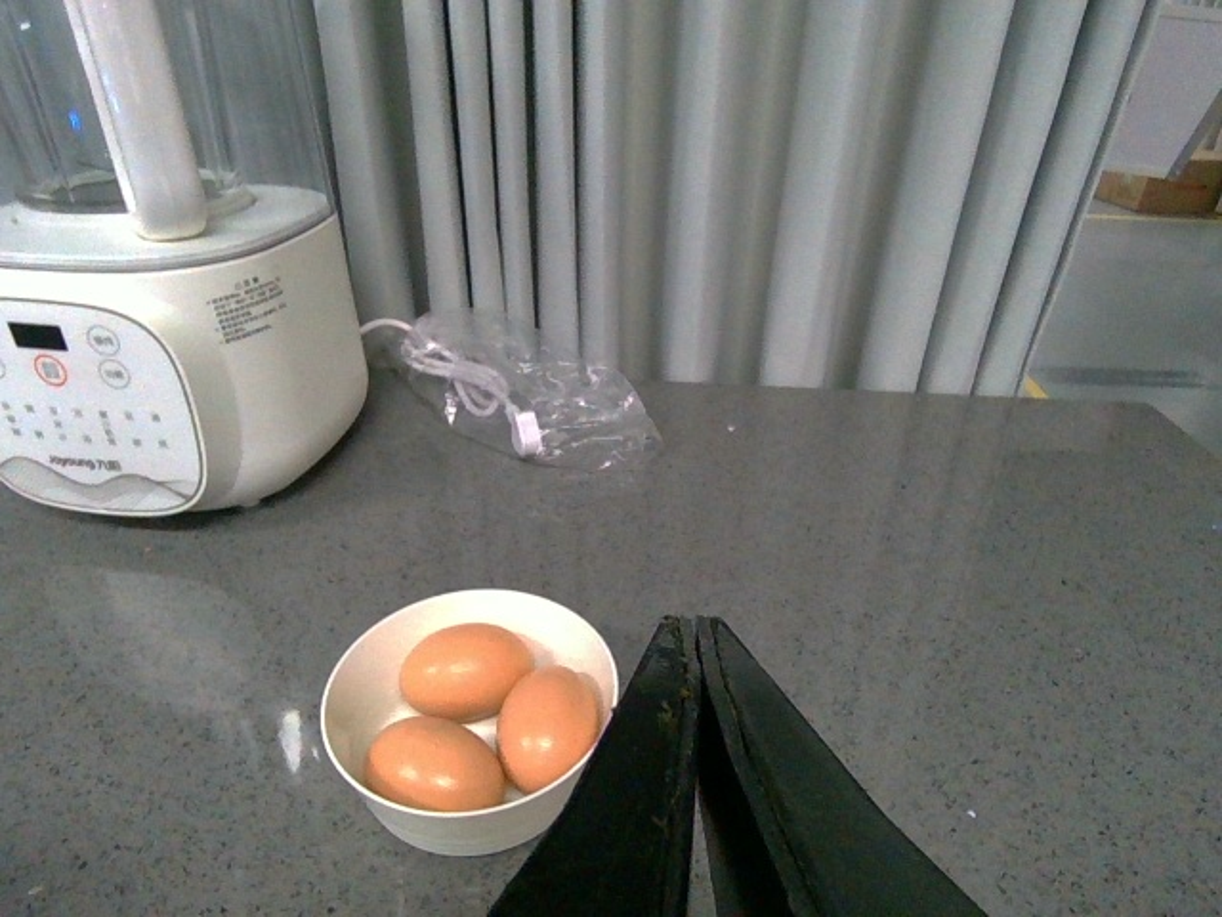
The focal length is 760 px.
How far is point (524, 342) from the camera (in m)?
0.633
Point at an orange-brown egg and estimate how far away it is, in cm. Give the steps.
Location: (426, 763)
Opposite edges: (367, 752), (502, 775)
Apparent span = sqrt((502 - 367)**2 + (775 - 752)**2) = 137 px
Actual span ~ 5.4 cm
Depth = focal length * actual span / apparent span = 760 * 5.4 / 137 = 30.0 cm
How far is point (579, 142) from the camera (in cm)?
61.9
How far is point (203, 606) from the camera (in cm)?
42.0
